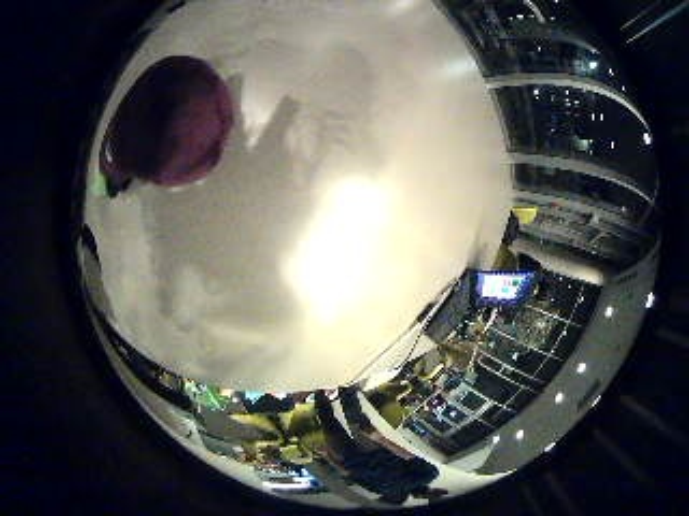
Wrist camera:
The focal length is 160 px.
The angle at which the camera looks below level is 52 degrees.
